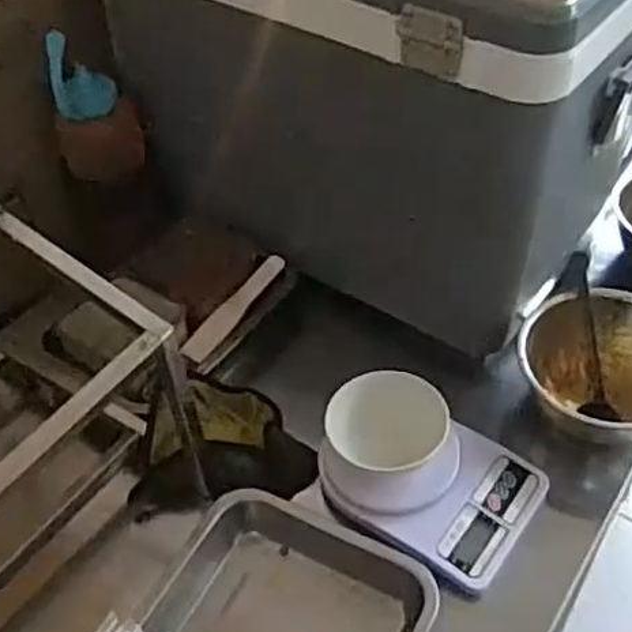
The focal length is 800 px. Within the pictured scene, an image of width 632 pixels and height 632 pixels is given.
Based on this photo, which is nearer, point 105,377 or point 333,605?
point 105,377

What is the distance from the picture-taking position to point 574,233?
0.811m

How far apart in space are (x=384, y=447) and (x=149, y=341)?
0.775 feet

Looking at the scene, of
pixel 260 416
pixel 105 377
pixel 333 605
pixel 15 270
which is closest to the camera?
pixel 105 377

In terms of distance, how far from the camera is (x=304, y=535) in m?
0.695

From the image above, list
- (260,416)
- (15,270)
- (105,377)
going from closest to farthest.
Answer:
(105,377), (260,416), (15,270)

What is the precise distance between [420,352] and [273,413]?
0.631ft

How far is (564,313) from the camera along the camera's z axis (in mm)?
800

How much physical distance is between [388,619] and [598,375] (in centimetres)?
33.5

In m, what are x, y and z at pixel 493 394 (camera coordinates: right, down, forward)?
(0.193, 0.085, 0.853)

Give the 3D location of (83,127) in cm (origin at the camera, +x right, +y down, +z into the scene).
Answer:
(-25.2, -20.4, 88.9)

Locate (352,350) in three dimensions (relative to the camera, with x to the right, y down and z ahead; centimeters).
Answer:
(4.2, 4.0, 91.6)

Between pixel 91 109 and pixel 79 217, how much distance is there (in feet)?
0.482

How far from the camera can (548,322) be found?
2.659 feet

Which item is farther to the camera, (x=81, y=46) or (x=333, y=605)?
(x=81, y=46)

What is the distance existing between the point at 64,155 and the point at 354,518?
1.663ft

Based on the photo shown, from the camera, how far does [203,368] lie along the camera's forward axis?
0.823m

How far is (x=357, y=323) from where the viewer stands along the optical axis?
2.999 feet

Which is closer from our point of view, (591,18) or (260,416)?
(591,18)

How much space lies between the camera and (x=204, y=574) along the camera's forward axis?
677mm

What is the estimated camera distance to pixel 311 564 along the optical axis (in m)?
0.683

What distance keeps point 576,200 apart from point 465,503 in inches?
12.16

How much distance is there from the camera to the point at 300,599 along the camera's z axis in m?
0.664
